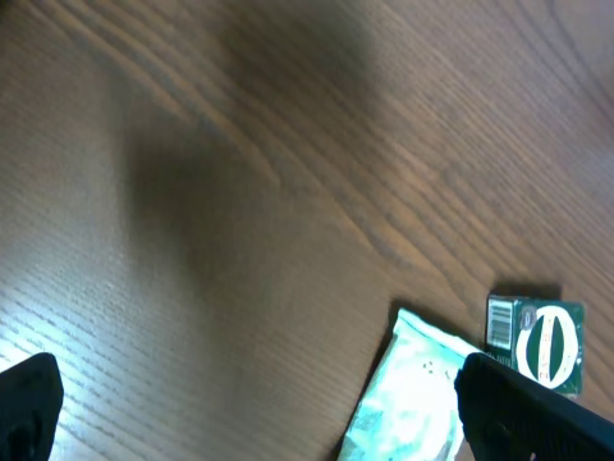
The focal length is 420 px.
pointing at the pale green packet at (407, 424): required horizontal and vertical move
8.9 centimeters right / 13.4 centimeters down
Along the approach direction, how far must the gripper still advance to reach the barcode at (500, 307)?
approximately 15.9 centimeters
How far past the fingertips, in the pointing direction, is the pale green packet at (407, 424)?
approximately 9.5 centimeters
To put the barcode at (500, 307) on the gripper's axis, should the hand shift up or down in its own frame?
down
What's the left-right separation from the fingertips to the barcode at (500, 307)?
16.7 centimeters right
